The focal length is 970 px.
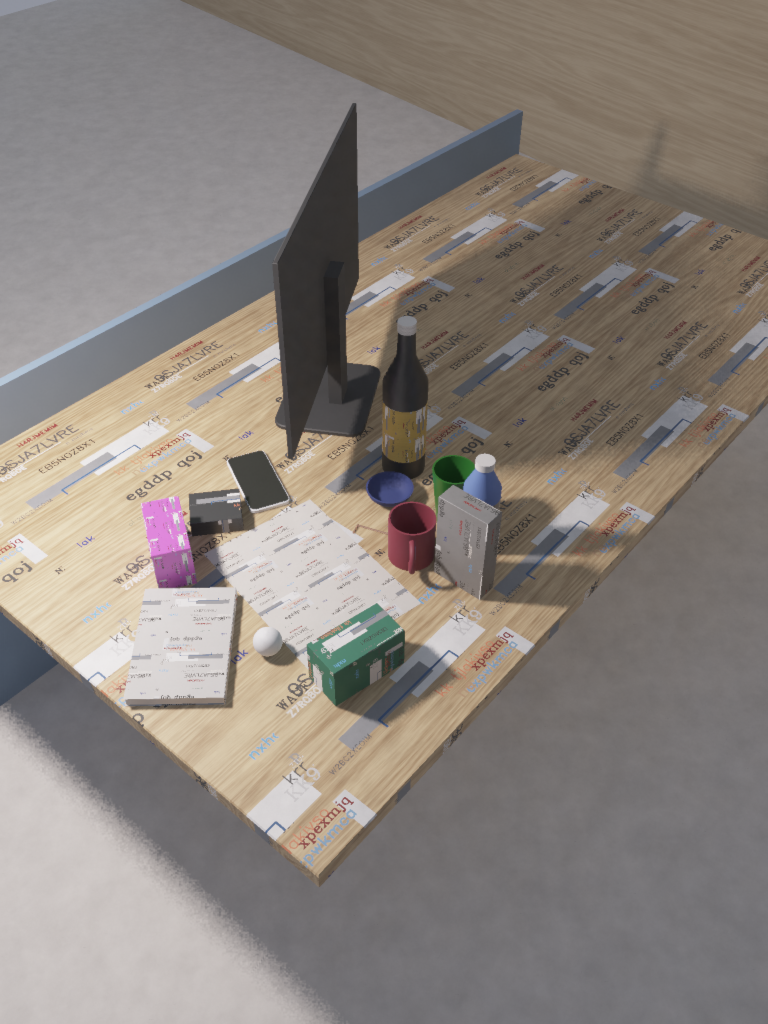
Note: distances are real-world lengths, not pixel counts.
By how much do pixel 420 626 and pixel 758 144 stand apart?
8.495ft

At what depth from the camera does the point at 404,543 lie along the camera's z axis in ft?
4.96

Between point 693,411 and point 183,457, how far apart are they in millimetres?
959

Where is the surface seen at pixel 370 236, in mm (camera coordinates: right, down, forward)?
(-32, -660, 2335)

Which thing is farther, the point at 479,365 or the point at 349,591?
the point at 479,365

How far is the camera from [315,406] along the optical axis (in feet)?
6.04

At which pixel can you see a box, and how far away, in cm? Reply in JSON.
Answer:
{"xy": [168, 543], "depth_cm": 148.2}

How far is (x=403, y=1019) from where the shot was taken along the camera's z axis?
164.1cm

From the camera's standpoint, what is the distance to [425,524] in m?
1.57

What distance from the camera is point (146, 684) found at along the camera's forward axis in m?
1.37

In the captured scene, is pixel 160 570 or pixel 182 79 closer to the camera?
pixel 160 570

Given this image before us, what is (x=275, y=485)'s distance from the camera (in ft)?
5.53

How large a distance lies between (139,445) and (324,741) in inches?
28.37

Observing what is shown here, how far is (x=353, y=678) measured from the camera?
4.438 feet

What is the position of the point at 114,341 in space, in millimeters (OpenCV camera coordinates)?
(-516, -327, 1867)

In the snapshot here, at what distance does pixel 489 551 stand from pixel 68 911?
1.04m

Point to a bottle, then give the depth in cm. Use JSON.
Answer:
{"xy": [405, 406], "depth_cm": 159.6}

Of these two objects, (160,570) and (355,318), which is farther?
(355,318)

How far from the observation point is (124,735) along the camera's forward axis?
203.8cm
